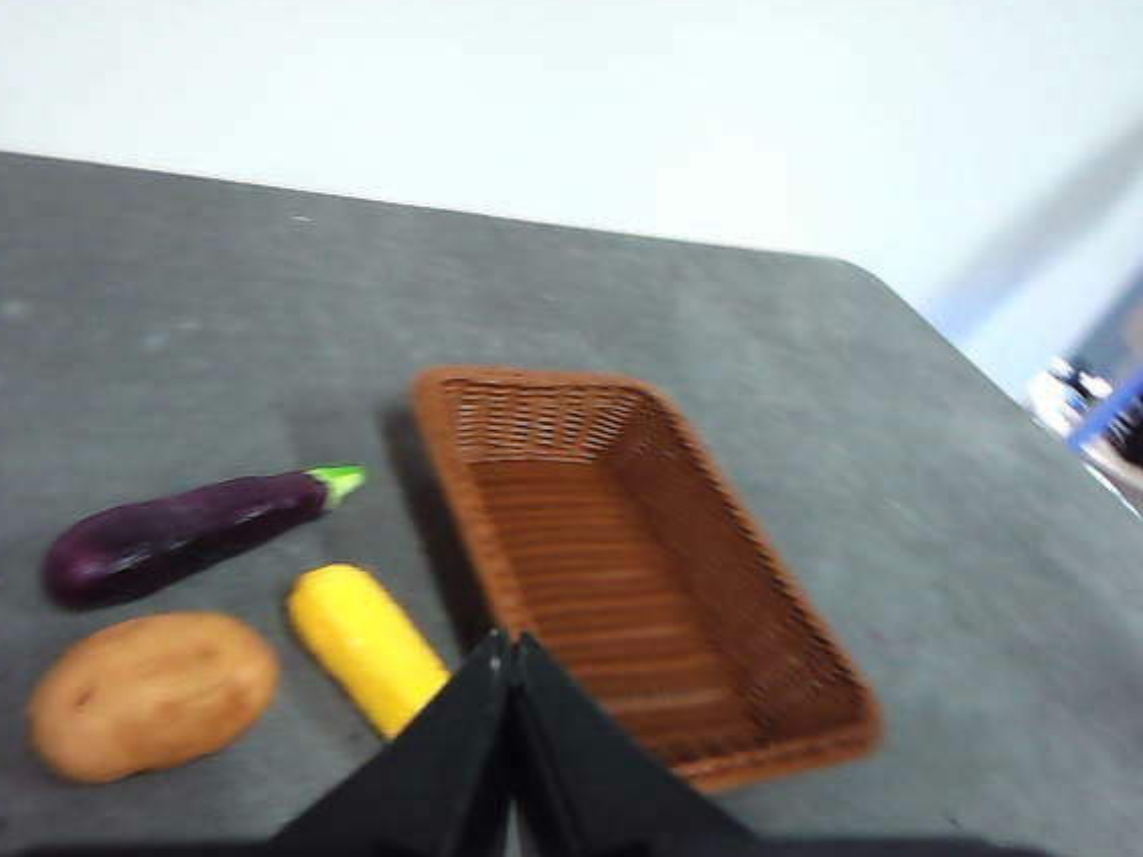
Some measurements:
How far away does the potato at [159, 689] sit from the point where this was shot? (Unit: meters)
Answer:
0.355 meters.
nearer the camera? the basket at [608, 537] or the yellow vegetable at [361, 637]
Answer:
The yellow vegetable.
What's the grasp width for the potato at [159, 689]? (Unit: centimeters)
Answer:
6.0 centimeters.
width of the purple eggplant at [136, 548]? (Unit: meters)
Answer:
0.036 meters.
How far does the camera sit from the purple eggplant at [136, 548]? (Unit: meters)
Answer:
0.421 meters.
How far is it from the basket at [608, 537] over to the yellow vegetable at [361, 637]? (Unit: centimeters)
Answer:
21.9 centimeters.
